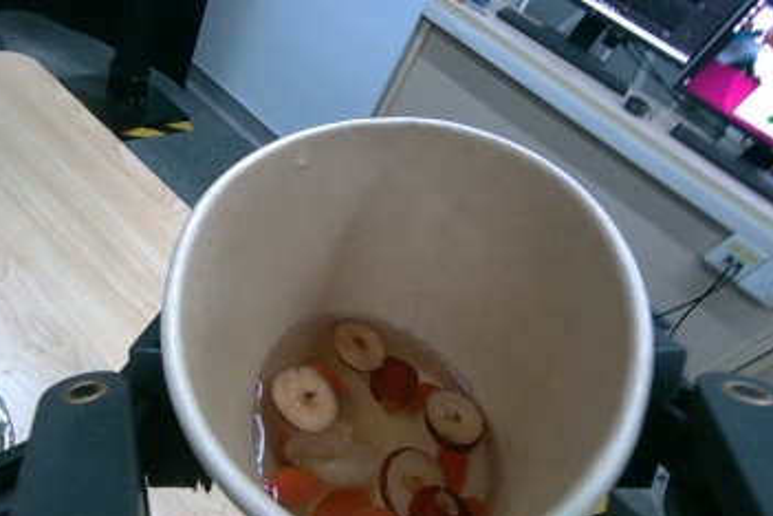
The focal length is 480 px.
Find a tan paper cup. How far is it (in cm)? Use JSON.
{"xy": [397, 221], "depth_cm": 11.7}
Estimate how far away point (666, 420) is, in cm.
6.9
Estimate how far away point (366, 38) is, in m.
1.404
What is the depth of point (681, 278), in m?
1.157
